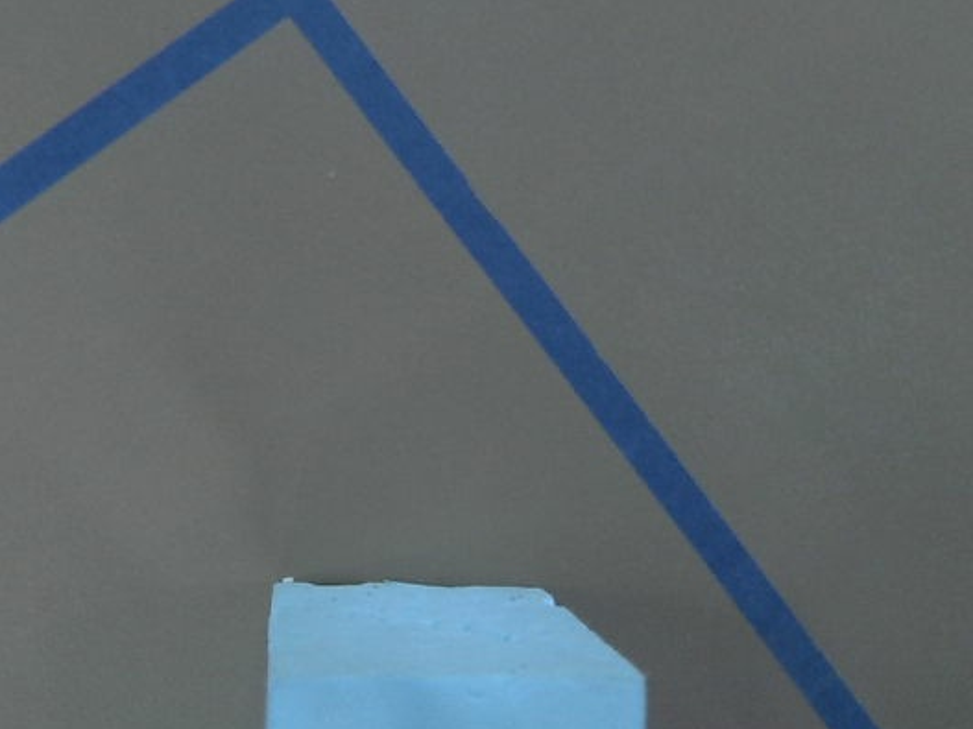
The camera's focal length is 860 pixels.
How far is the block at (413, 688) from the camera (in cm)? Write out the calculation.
Physical span ≈ 5.9 cm
Edges: (268, 688), (643, 688)
Span in pixels = 643 − 268 = 375 px
Depth = focal length × physical span ÷ span in pixels = 860 × 5.9 ÷ 375 = 13.5 cm
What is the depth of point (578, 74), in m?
0.202
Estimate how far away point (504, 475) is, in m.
0.198
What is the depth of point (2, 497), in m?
0.184
